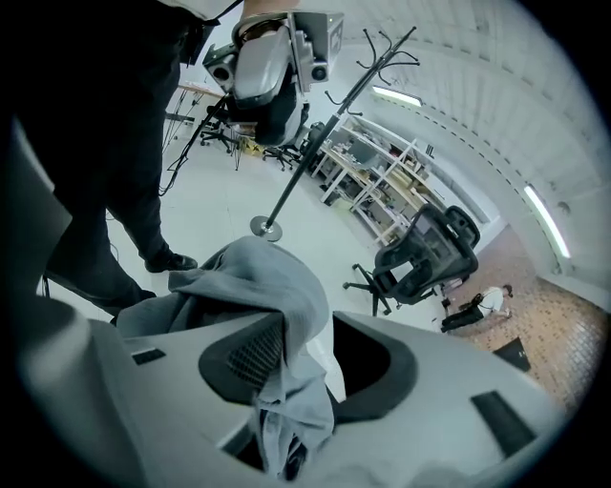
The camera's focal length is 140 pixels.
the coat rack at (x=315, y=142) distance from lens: 78.1 cm
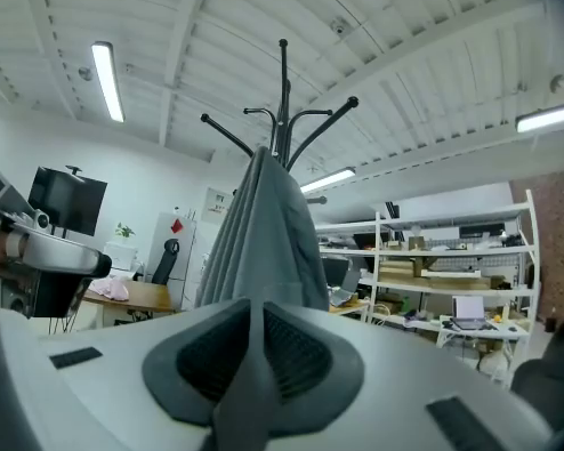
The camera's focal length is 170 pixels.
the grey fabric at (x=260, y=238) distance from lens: 19.5 cm
